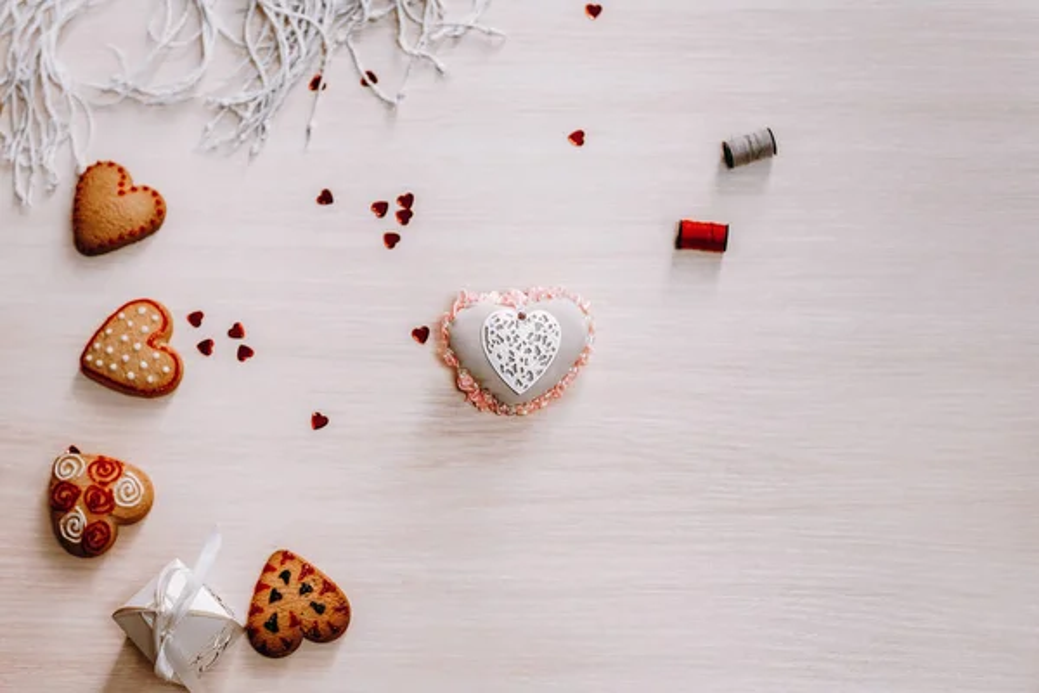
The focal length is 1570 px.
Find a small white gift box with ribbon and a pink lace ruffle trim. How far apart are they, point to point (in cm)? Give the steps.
Small white gift box with ribbon: at (180, 621), depth ≈ 95.4 cm
Pink lace ruffle trim: at (511, 302), depth ≈ 98.7 cm
Difference across the image ≈ 28.0 cm
Depth difference = 98.7 - 95.4 = 3.3 cm
Total distance = √(difference across the image² + depth difference²) = √(28.0² + 3.3²) = 28.2 cm
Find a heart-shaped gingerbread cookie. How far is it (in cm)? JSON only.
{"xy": [516, 347], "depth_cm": 96.8}
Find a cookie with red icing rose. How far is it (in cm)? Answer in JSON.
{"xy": [96, 501], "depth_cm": 96.8}
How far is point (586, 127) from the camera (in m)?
1.007
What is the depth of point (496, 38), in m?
1.009
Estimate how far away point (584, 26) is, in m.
1.009
